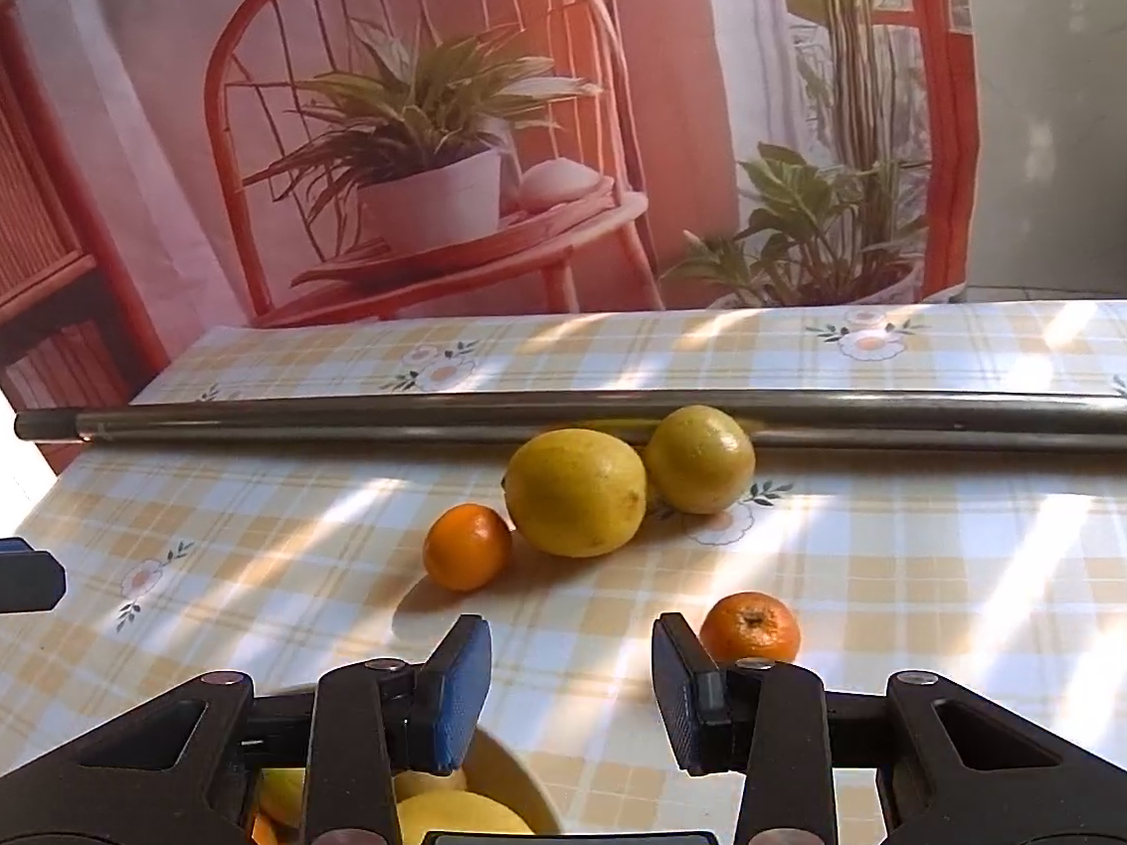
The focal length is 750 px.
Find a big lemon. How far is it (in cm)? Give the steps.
Location: (573, 485)
Edge pixels: (504, 493), (645, 493)
Apparent span = 645 - 504 = 141 px
True span ≈ 6.0 cm
Depth = focal length · true span / apparent span = 750 · 6.0 / 141 = 31.9 cm
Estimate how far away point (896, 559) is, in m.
0.288
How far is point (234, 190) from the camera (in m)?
0.633
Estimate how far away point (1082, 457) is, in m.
0.298
